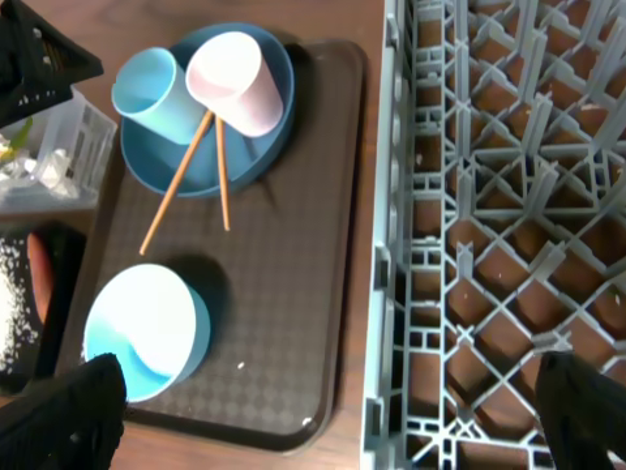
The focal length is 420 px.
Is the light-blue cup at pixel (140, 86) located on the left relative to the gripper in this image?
Yes
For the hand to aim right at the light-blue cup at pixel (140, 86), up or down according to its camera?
Up
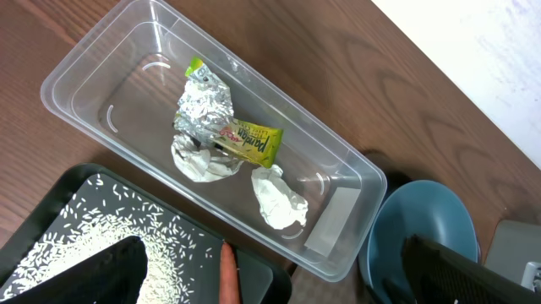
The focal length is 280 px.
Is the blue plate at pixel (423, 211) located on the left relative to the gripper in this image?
No
